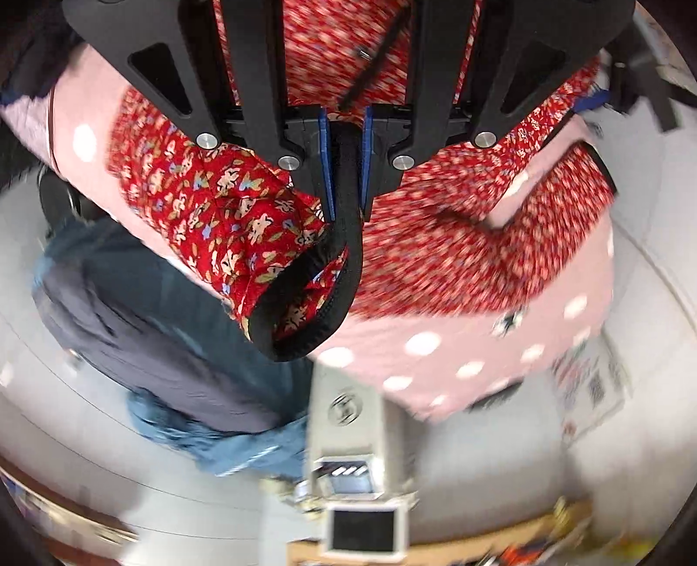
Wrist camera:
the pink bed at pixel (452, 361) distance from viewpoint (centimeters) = 60.7
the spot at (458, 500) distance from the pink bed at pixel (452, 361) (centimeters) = 102.7
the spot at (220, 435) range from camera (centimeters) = 111.9
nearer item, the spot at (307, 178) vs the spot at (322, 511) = spot at (307, 178)
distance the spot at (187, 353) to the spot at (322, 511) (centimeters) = 88.0
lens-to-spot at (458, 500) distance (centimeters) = 94.3
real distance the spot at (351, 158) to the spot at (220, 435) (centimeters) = 149.4
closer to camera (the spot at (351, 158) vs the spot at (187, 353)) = spot at (351, 158)
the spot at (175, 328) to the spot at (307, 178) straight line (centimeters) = 88.1
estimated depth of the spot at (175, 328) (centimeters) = 74.2
